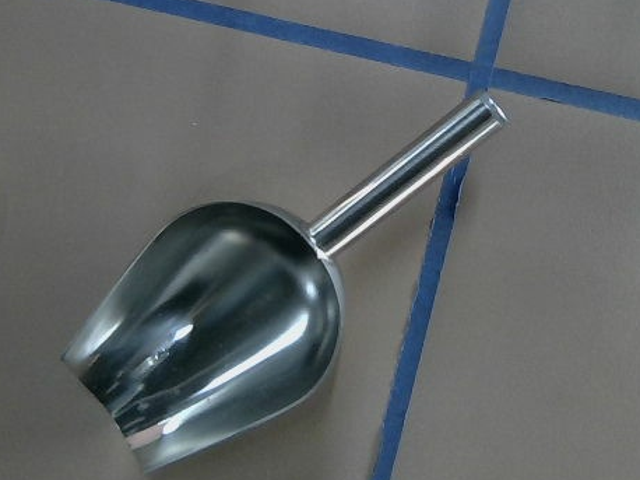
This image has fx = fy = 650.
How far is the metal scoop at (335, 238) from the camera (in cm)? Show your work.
Actual span ≈ 23.0 cm
Endpoints: (105, 408), (503, 114)
Apparent span = √((503 − 105)² + (408 − 114)²) = 495 px
Distance = focal length × actual span / apparent span = 650 × 23.0 / 495 = 30.2 cm
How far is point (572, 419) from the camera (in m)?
0.31
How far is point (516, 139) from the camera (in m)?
0.32
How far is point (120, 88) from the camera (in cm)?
33.3
